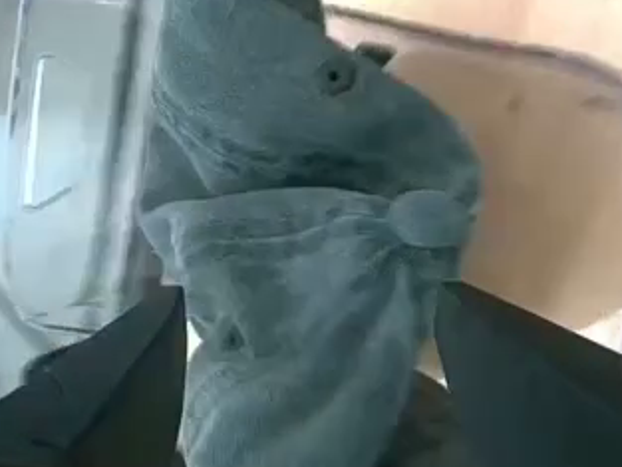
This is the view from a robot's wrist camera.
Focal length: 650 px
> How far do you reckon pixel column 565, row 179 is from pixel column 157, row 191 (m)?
About 0.154 m
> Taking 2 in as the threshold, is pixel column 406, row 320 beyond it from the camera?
Yes
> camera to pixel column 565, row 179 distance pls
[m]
About 0.243 m
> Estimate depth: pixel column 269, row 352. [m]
About 0.138 m
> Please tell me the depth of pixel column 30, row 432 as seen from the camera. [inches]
About 2.3 in
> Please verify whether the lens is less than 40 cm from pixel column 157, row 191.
Yes
